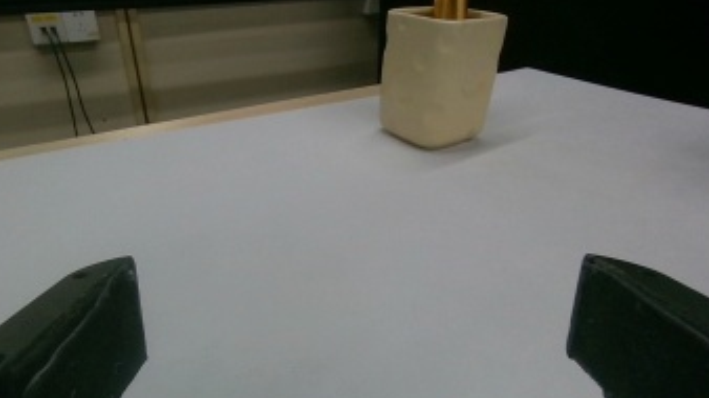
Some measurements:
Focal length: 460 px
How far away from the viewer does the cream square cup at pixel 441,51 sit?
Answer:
363 mm
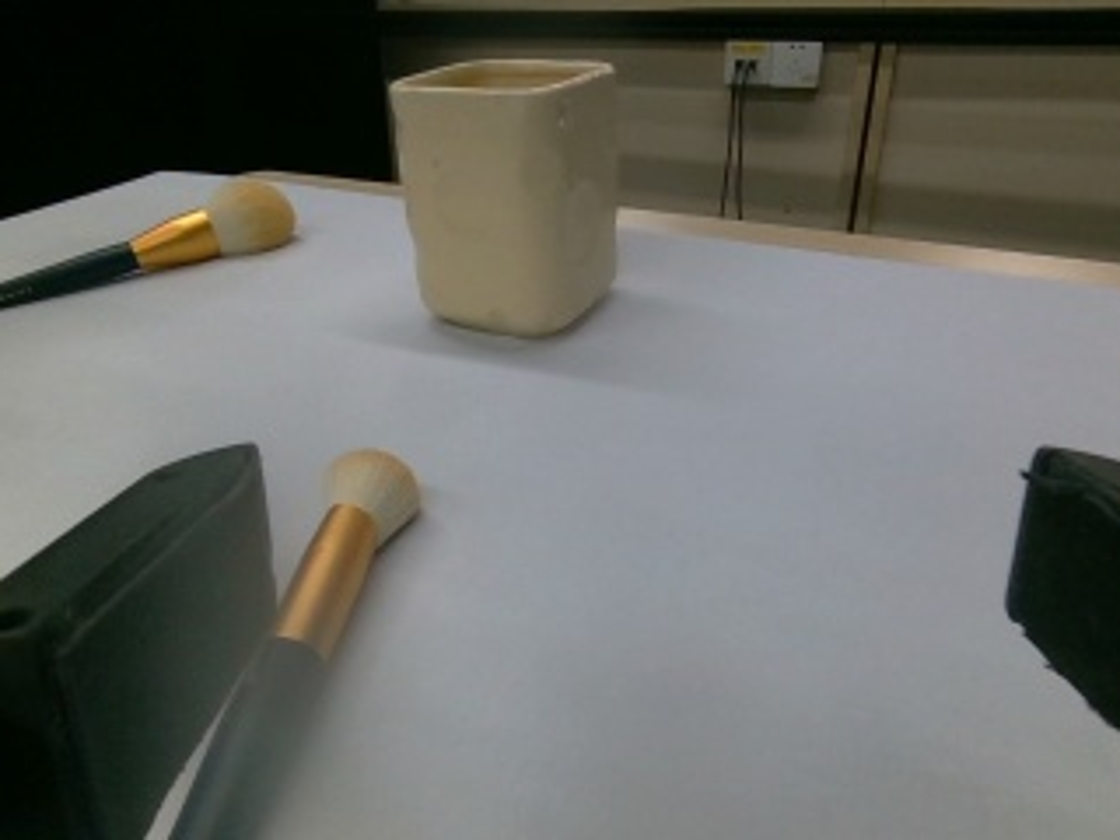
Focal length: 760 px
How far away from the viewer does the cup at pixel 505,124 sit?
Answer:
296 mm
